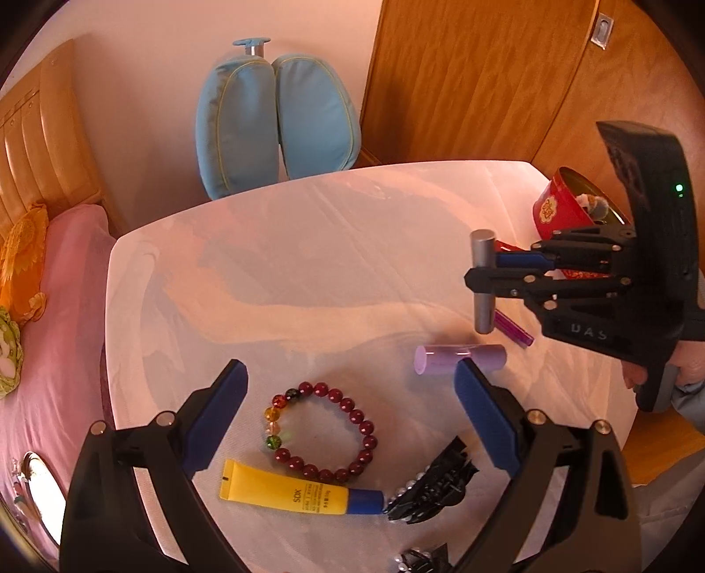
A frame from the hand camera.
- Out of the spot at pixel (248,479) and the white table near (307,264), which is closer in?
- the spot at pixel (248,479)
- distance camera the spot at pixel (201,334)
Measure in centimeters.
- 18.1 cm
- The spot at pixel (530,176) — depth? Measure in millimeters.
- 441 mm
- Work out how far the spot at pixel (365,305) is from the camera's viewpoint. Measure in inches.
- 8.5 in
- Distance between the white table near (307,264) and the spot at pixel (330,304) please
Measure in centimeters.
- 4.3 cm
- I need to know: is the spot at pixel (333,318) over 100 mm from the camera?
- yes
